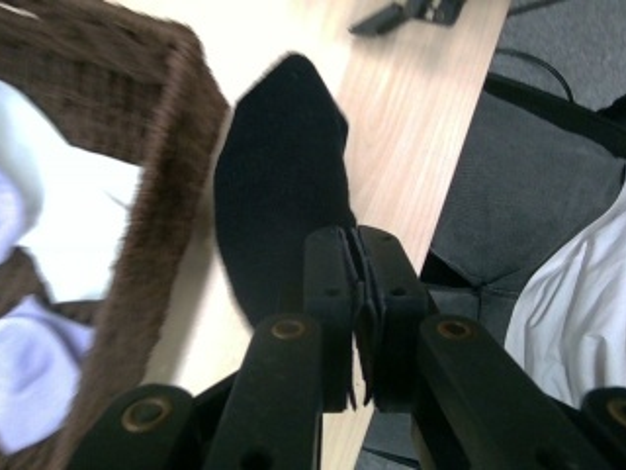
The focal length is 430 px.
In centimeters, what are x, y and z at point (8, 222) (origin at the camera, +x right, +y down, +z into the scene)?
(-20.2, -0.8, 27.8)

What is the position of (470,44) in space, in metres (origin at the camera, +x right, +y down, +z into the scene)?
(0.123, -0.149, 0.332)

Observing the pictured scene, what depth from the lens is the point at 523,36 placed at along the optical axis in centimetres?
101.4

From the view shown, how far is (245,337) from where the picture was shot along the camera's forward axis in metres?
0.33

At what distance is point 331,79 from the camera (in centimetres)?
32.2

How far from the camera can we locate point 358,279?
9.5 centimetres

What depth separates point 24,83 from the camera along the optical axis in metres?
0.29

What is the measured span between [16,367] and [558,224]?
484mm

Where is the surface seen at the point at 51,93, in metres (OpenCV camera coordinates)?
(-0.186, -0.101, 0.297)

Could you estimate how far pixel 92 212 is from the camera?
292 mm

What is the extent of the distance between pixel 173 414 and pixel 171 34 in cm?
18.6

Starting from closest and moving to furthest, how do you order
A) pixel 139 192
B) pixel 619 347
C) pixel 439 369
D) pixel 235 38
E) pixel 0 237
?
1. pixel 439 369
2. pixel 139 192
3. pixel 0 237
4. pixel 235 38
5. pixel 619 347

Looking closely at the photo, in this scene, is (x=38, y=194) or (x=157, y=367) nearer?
(x=38, y=194)

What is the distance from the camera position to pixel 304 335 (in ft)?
0.23

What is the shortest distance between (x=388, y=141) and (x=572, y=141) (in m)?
0.24

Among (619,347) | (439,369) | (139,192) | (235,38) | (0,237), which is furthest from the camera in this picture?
(619,347)

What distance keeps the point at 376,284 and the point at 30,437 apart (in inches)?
12.83

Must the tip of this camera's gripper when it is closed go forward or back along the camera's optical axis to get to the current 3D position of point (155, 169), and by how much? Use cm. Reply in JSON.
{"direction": "forward", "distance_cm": 8.6}

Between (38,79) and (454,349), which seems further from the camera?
(38,79)

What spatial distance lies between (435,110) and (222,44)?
17.0 cm

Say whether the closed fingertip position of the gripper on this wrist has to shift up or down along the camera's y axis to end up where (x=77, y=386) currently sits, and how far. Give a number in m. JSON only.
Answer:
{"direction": "down", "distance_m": 0.065}

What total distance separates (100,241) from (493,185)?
0.36 metres

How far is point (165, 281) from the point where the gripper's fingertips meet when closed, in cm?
20.7

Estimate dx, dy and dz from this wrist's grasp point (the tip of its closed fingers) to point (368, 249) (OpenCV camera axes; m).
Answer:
(0.005, -0.004, -0.010)

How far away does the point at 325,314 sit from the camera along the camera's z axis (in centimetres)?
8.0

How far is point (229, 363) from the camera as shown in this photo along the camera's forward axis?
33.1cm

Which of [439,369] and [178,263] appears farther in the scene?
[178,263]
